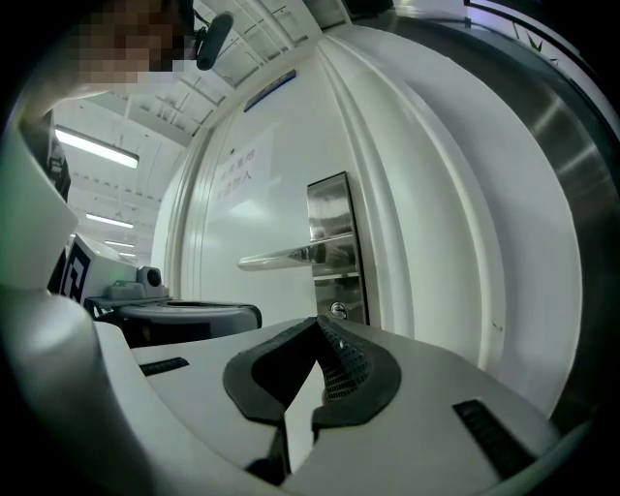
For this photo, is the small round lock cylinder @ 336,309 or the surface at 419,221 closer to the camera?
The surface at 419,221.
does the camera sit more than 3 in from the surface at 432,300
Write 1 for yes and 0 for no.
1
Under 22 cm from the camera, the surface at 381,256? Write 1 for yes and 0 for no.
1
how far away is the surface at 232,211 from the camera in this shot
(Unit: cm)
35.2 cm.
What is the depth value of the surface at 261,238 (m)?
0.282 m.
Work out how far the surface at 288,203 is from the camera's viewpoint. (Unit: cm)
26.2 cm.
